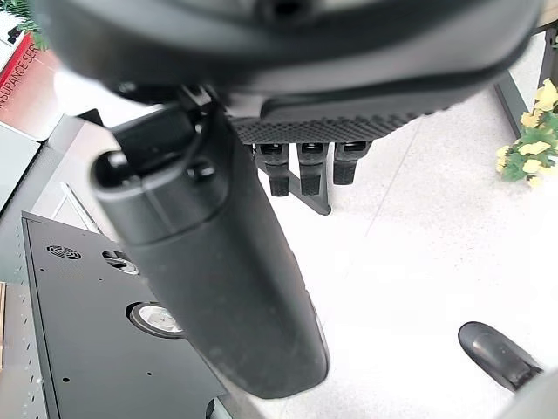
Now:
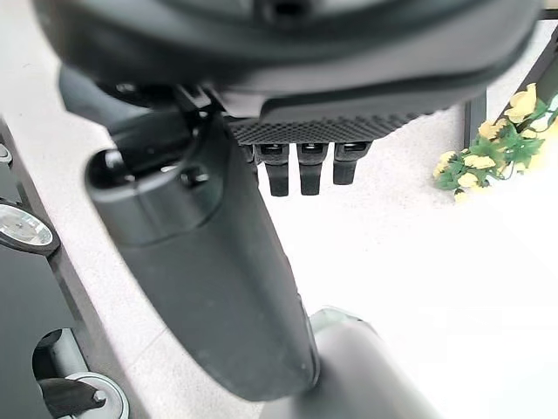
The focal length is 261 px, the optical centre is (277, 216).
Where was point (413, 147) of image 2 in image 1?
[467, 154]
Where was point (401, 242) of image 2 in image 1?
[494, 239]
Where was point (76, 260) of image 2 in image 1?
hidden
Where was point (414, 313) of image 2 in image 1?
[538, 303]
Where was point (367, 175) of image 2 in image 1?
[432, 190]
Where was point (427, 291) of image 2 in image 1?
[542, 278]
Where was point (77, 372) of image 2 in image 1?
out of view
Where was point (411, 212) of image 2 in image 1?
[491, 209]
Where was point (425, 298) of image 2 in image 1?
[542, 285]
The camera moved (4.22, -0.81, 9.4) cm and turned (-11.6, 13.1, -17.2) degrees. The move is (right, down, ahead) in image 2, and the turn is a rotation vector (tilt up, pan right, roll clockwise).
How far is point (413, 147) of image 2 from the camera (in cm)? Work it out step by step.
Same point in image 1: (467, 154)
Lens distortion: small
Without the rotation = (467, 154) rotated by (11.6, -13.1, 17.2) degrees = (410, 155)
Disparity in y = 155 - 147 = 8 px, too small to triangulate
Depth ≈ 48.7 cm
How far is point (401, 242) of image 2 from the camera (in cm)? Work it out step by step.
Same point in image 1: (494, 239)
Lens distortion: small
Without the rotation = (494, 239) rotated by (11.6, -13.1, 17.2) degrees = (400, 233)
Disparity in y = 233 - 242 = -9 px, too small to triangulate
Depth ≈ 43.9 cm
